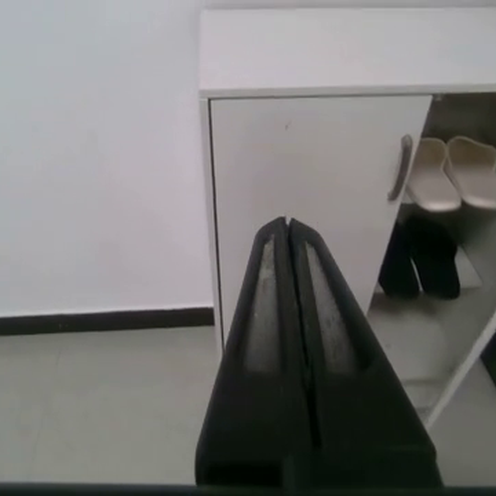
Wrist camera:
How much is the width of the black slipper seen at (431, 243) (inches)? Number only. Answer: 3.9
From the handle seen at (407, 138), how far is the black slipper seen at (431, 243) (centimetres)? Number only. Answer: 49.3
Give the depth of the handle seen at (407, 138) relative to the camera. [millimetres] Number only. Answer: 594
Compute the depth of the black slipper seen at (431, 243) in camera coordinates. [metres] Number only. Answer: 1.022
